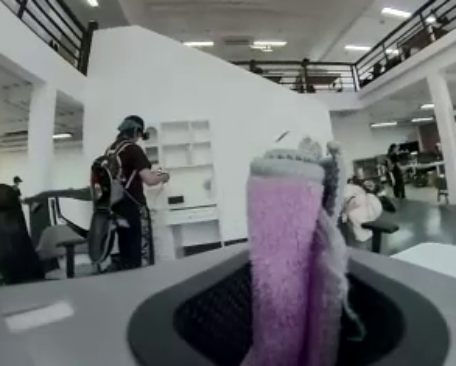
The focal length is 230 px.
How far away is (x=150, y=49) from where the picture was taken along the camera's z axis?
11.416ft

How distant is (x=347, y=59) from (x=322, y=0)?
299.3 centimetres

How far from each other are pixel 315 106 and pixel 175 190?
2.602m

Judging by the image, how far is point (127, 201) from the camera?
2.077 meters

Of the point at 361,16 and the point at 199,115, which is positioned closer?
the point at 199,115

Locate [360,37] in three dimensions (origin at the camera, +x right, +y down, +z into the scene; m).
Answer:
(4.353, -4.916, 6.134)

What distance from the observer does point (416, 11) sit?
264.8 cm

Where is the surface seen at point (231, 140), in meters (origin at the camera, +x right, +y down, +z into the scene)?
(0.034, -0.618, 3.504)

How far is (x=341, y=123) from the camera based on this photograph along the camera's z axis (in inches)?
215.46

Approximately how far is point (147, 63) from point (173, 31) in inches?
195.20

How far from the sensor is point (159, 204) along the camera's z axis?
11.278 ft

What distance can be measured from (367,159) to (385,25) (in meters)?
4.630

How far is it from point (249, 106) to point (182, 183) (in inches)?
59.83

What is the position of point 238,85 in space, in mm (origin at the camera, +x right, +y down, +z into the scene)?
(124, -1522, 3502)

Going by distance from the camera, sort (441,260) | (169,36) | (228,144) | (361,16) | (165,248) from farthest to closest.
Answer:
(169,36) → (361,16) → (228,144) → (165,248) → (441,260)

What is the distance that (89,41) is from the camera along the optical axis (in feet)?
11.827

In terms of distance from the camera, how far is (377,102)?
4451 mm

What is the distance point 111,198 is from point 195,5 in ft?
22.044

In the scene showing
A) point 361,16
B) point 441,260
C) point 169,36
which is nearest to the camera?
point 441,260

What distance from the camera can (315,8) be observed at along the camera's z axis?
19.131 ft

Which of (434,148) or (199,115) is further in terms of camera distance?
(434,148)

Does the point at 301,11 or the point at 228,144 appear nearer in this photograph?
the point at 228,144

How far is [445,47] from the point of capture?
219.4cm
